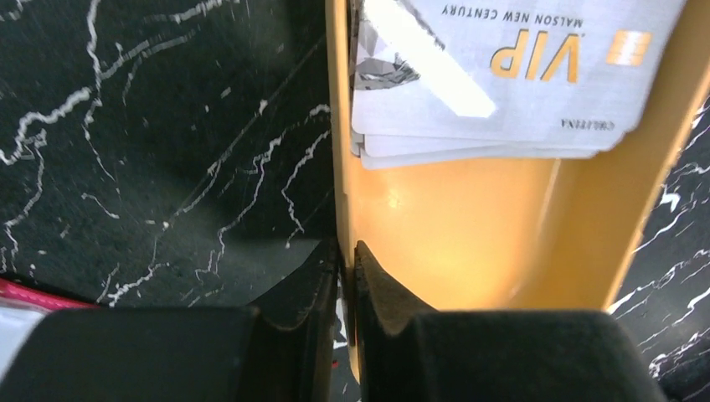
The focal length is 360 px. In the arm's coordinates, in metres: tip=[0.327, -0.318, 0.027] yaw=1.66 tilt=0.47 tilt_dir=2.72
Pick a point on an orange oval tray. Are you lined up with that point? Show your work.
Orange oval tray: at (452, 219)
Going straight down, the gripper lands at: (338, 236)
Error right in the picture ≈ 0.048 m
Error up in the picture ≈ 0.008 m
Picture right, in the arm's axes = (cos(yaw), sin(yaw)) = (cos(1.66), sin(1.66)) = (-0.089, 0.996)
Picture up, in the arm's axes = (-sin(yaw), cos(yaw)) = (-0.996, -0.089)
Move = error right × picture right + error up × picture up = 0.048 × (-0.089, 0.996) + 0.008 × (-0.996, -0.089) = (-0.012, 0.047) m
Target = tip + move = (0.327, -0.318) + (-0.012, 0.047) = (0.315, -0.271) m
Distance to move = √((-0.012)² + 0.047²) = 0.049 m
Lined up (within 0.02 m)? 0.049 ≥ 0.02, so no
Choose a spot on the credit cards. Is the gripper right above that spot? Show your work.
Credit cards: at (503, 75)
Going straight down, the gripper lands at: (338, 236)
Error right in the picture ≈ 0.041 m
Error up in the picture ≈ 0.070 m
Picture right, in the arm's axes = (cos(yaw), sin(yaw)) = (cos(1.66), sin(1.66)) = (-0.089, 0.996)
Picture up, in the arm's axes = (-sin(yaw), cos(yaw)) = (-0.996, -0.089)
Move = error right × picture right + error up × picture up = 0.041 × (-0.089, 0.996) + 0.070 × (-0.996, -0.089) = (-0.073, 0.035) m
Target = tip + move = (0.327, -0.318) + (-0.073, 0.035) = (0.254, -0.283) m
Distance to move = √((-0.073)² + 0.035²) = 0.081 m
Lined up (within 0.02 m)? 0.081 ≥ 0.02, so no
